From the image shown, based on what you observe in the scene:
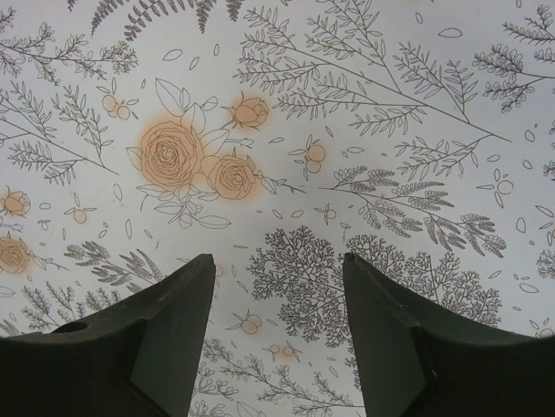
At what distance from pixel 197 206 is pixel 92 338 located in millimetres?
166

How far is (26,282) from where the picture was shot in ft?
0.833

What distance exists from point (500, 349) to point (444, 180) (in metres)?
0.175

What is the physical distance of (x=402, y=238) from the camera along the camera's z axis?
0.690 feet

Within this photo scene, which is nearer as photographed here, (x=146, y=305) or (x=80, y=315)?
(x=146, y=305)

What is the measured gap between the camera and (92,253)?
0.793ft

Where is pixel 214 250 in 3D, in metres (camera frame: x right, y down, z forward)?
(-0.040, 0.027, 0.229)

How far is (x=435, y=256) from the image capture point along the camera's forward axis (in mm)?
210

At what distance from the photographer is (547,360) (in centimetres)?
3.9

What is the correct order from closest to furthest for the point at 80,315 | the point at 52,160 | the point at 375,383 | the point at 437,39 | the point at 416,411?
the point at 416,411, the point at 375,383, the point at 437,39, the point at 52,160, the point at 80,315

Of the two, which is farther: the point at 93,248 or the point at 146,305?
the point at 93,248

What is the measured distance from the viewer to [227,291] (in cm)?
23.3

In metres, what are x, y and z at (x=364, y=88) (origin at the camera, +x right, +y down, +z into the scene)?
(0.048, -0.065, 0.197)

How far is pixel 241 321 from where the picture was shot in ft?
0.776

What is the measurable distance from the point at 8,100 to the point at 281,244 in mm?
195

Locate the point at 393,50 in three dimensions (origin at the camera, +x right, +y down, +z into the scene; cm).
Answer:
(6.2, -8.4, 19.1)

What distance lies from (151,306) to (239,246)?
13.8 centimetres

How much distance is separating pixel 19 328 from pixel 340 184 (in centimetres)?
25.7

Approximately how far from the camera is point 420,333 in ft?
0.225

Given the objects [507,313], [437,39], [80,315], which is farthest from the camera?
[80,315]

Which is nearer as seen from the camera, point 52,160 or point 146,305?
point 146,305

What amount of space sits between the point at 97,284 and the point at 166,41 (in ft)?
0.541

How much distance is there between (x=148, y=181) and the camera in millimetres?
226
